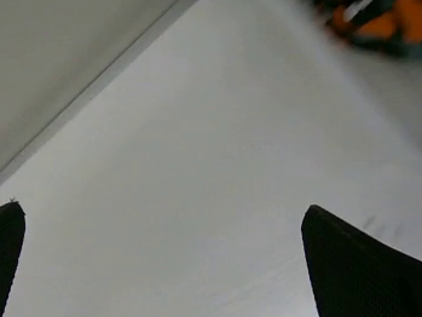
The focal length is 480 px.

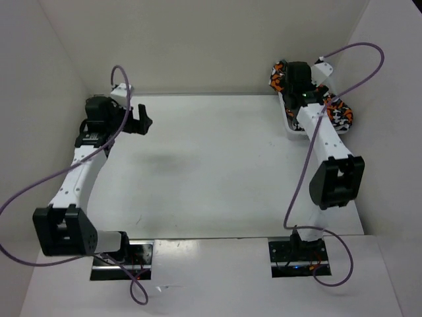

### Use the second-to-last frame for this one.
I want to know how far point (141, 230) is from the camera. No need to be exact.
480mm

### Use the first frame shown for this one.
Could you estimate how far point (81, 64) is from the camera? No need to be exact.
515mm

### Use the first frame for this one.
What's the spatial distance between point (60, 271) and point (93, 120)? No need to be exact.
174mm

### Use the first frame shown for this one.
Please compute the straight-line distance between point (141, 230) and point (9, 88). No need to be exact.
205mm

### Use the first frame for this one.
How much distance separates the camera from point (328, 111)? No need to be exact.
417mm

